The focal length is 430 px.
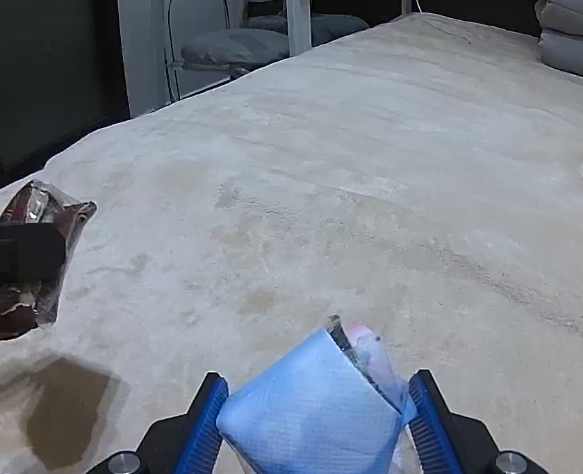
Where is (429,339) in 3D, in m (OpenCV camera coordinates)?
(0.079, 0.058, 0.231)

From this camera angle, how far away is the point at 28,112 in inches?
49.86

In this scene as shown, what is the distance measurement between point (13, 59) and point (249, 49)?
81.4 cm

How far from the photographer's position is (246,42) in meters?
1.28

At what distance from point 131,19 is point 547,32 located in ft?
4.94

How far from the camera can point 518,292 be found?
253mm

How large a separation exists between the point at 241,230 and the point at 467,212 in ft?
0.59

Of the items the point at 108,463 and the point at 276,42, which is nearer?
the point at 108,463

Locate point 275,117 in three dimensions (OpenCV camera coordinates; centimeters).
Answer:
(-1.9, -13.8, 47.9)

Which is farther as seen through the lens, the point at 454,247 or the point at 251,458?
the point at 454,247

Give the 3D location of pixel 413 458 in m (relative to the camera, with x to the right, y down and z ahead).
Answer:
(0.035, 0.064, 0.108)

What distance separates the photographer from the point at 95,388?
0.671 feet

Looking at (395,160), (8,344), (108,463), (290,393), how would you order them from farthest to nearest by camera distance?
1. (395,160)
2. (8,344)
3. (290,393)
4. (108,463)

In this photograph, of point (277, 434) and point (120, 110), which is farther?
point (120, 110)

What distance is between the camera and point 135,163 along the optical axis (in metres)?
0.38

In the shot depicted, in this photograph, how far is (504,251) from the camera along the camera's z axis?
0.28 meters

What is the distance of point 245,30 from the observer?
1.39 metres

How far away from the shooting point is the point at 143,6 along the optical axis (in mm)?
1492

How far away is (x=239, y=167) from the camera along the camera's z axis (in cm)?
36.5

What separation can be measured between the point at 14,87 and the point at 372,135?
1.34 metres

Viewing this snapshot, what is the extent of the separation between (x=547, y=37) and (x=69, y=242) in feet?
4.62

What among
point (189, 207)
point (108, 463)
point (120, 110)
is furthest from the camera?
point (120, 110)

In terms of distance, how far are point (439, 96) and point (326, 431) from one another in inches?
23.50
